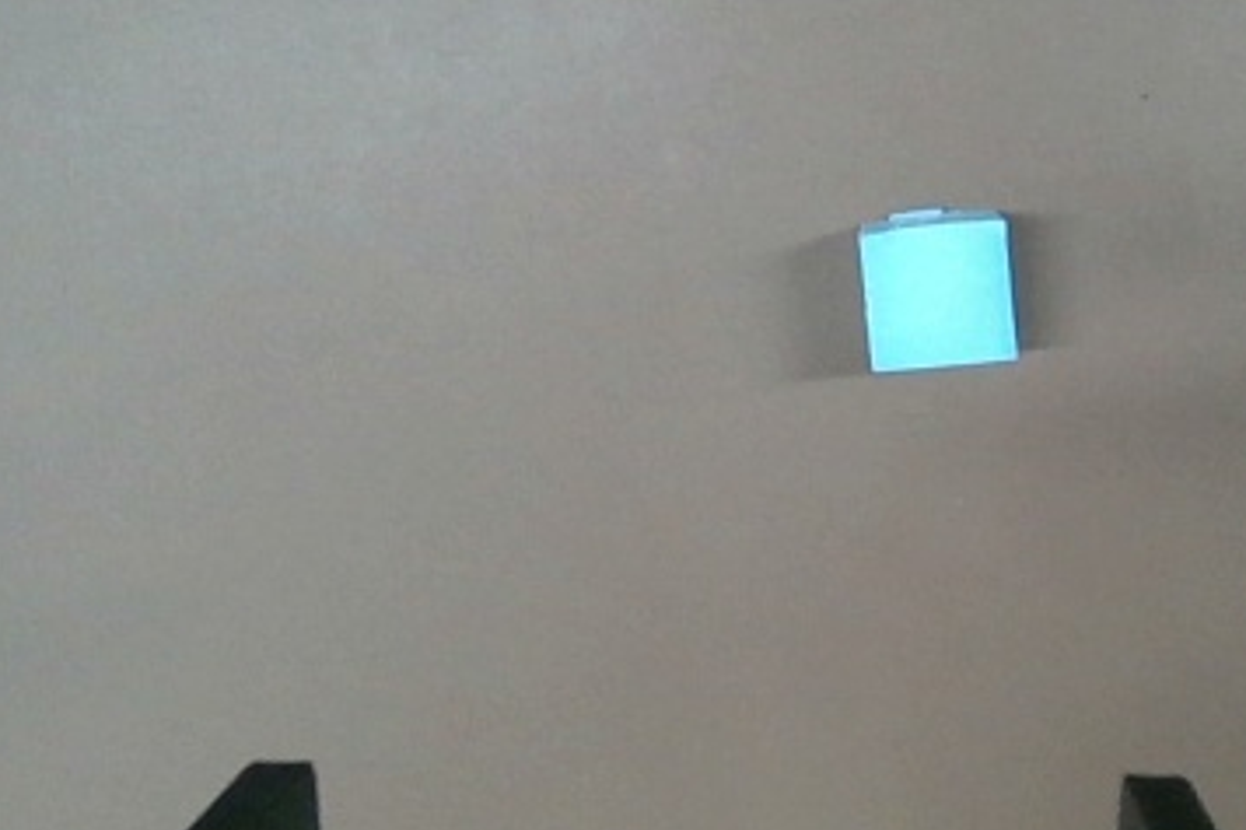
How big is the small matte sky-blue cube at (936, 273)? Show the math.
Physical size ≈ 6.4 cm
Edge pixels: (932, 213), (943, 366)
Size in pixels = √((943 − 932)² + (366 − 213)²) = 153 px
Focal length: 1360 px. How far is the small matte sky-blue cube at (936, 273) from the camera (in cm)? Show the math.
Depth = focal length × physical size / size in pixels = 1360 × 6.4 / 153 = 56.9 cm
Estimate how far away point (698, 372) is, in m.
0.638
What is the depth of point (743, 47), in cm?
61.4
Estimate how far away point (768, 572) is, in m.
0.652
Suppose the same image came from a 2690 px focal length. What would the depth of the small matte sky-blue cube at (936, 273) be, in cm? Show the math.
Depth = focal length × physical size / size in pixels = 2690 × 6.4 / 153 = 112.5 cm
